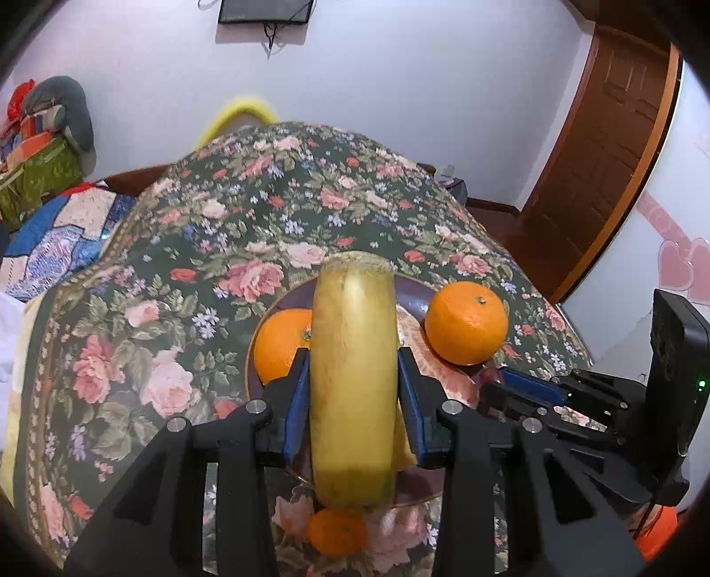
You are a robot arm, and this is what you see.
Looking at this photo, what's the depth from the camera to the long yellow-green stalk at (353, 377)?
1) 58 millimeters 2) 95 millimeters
2
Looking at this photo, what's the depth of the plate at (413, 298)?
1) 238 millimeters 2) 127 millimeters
1
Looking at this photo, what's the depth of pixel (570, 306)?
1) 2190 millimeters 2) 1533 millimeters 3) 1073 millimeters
3
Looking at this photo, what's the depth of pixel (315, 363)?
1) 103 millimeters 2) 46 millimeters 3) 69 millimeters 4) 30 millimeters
1
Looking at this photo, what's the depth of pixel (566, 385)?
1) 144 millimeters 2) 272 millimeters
1
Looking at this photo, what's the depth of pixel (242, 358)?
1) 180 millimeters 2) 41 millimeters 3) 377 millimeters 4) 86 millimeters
1
